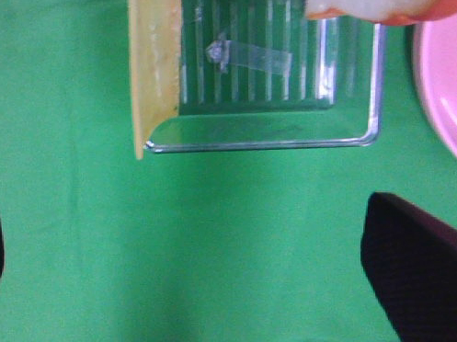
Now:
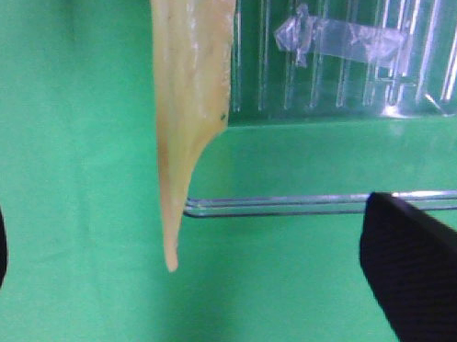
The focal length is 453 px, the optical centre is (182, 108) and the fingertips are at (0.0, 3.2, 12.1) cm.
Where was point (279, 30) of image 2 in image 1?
[208, 49]
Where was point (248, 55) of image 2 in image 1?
[190, 66]
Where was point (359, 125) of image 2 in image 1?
[266, 114]
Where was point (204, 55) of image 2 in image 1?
[161, 60]
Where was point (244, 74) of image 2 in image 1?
[188, 78]
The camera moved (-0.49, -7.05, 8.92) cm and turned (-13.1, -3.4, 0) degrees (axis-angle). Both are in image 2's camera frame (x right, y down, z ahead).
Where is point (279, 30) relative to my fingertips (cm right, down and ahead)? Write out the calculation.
Match in image 1: (208, 49)
Lens distortion: small
Without the rotation = (208, 49) rotated by (13.1, 3.4, 0) degrees = (238, -62)
Parallax in y = -62 − 30 = -92 px
Pixels from centre = -62 − 108 = -170 px
Depth = (focal length × move down − pixels from centre × move ahead) / parallax = (453 × (-7.05) − (-170) × 8.92) / (-92) = (-3193.65 − (-1516.4)) / (-92) = -1677.25 / (-92) = 18.2 cm
Right of the camera = (x − centre x) × depth / focal length = (279 − 182) × 18.2 / 453 = 3.9 cm
Down from the camera = (y − centre y) × depth / focal length = (30 − 108) × 18.2 / 453 = -3.1 cm
From the fingertips = (right, down, depth) − fingertips = (3.9, -3.1, 18.2) − (0.0, 3.2, 12.1) = (3.9, -6.3, 6.1) cm
Would the fingertips close on that exact spot? no
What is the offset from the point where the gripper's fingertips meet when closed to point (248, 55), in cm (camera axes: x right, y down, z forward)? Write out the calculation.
Match in image 1: (190, 66)
Lens distortion: small
Without the rotation = (190, 66) rotated by (13.1, 3.4, 0) degrees = (218, -43)
Parallax in y = -43 − 55 = -98 px
Pixels from centre = -43 − 108 = -151 px
Depth = (focal length × move down − pixels from centre × move ahead) / parallax = (453 × (-7.05) − (-151) × 8.92) / (-98) = (-3193.65 − (-1346.92)) / (-98) = -1846.73 / (-98) = 18.8 cm
Right of the camera = (x − centre x) × depth / focal length = (248 − 182) × 18.8 / 453 = 2.7 cm
Down from the camera = (y − centre y) × depth / focal length = (55 − 108) × 18.8 / 453 = -2.2 cm
From the fingertips = (right, down, depth) − fingertips = (2.7, -2.2, 18.8) − (0.0, 3.2, 12.1) = (2.7, -5.4, 6.7) cm
Would the fingertips close on that exact spot? no
